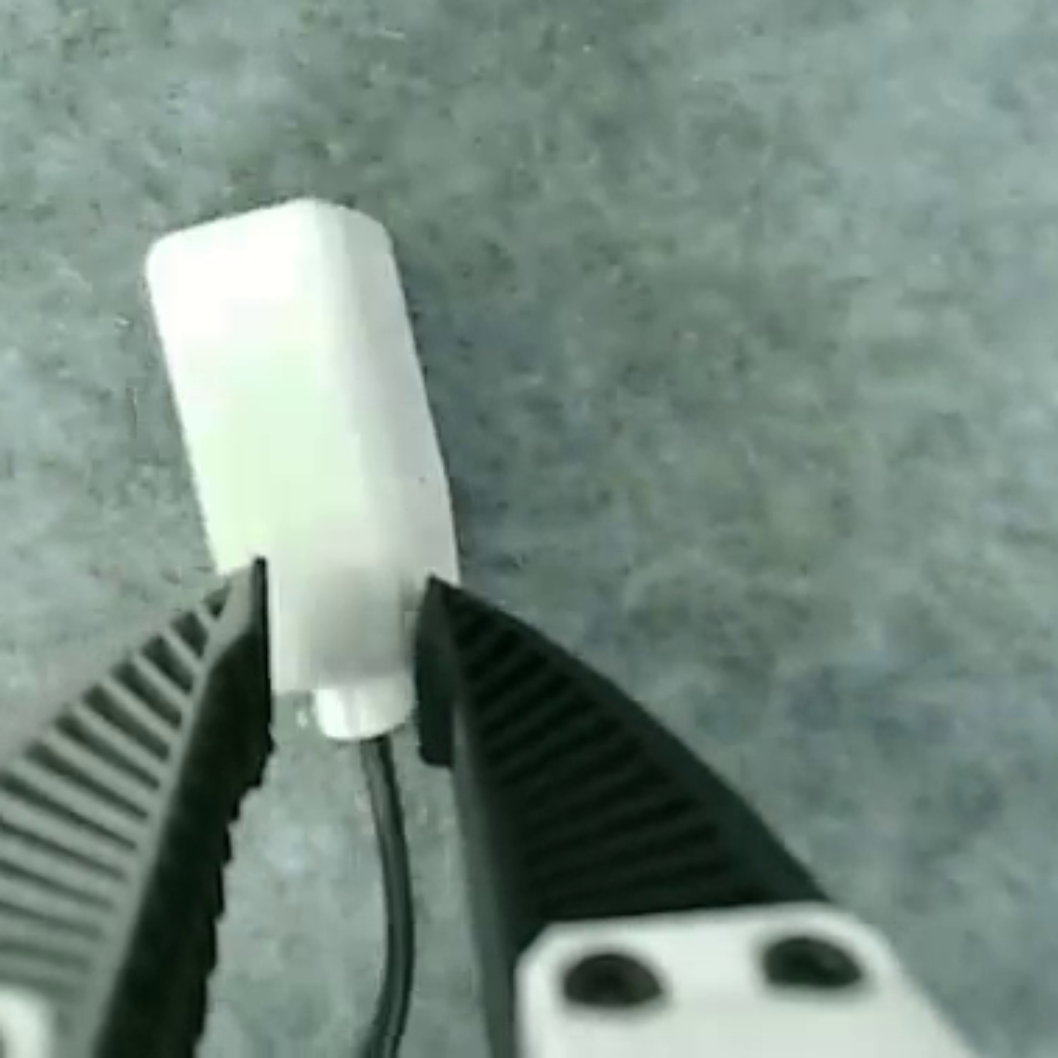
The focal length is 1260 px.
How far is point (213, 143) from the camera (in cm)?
15.5
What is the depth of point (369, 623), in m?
0.134
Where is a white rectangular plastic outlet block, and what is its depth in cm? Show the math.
Pixel: (283, 325)
Edge pixels: (256, 212), (379, 731)
Size in pixels = √((379 − 256)² + (731 − 212)²) = 533 px
True size ≈ 5.7 cm
Distance from the camera = focal length × true size ÷ size in pixels = 1260 × 5.7 ÷ 533 = 13.5 cm
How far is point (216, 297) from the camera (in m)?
0.135
